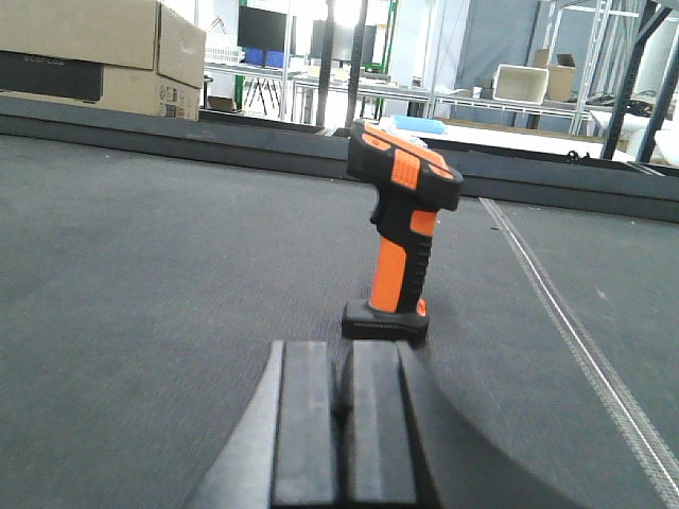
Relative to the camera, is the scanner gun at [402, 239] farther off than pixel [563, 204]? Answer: Nope
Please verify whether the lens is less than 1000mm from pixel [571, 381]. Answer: Yep
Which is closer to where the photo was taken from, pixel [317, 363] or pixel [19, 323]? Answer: pixel [317, 363]
